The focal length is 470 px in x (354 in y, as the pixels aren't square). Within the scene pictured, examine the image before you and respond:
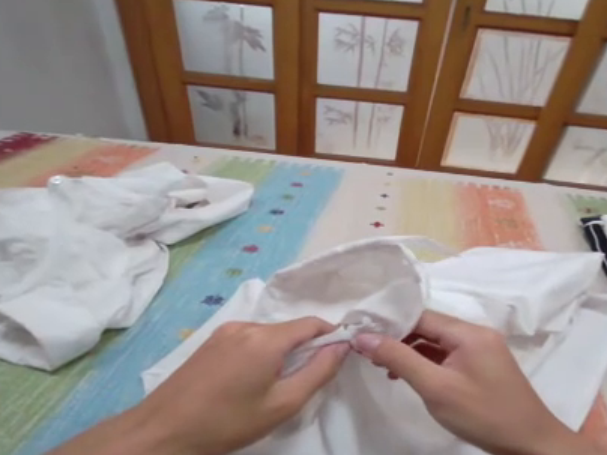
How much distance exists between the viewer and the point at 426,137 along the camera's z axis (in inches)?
85.29

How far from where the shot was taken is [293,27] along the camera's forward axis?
199.7cm

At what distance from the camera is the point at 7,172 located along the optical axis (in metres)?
0.81

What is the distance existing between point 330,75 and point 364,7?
36.4cm

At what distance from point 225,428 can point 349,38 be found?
216.9cm

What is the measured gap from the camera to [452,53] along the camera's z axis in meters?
1.93

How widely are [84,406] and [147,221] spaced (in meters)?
0.26

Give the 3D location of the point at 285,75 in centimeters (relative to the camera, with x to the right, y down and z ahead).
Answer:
(-6.4, -88.0, 216.0)

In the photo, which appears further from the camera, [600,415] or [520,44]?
[520,44]

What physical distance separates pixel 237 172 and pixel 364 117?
1585 mm

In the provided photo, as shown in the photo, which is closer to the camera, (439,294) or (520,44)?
(439,294)

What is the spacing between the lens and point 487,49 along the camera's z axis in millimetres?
1876

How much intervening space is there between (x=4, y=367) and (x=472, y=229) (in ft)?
1.88

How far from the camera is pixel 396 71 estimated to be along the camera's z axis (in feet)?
6.73

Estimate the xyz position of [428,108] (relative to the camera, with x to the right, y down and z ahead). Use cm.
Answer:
(57.0, -70.6, 210.2)

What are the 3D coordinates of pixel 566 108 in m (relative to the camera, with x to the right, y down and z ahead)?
(1.169, -0.701, 1.985)

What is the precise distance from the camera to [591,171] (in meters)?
2.11

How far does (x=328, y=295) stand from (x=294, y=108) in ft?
6.75

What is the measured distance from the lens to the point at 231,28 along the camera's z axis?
208.4cm

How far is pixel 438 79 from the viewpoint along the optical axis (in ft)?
6.54
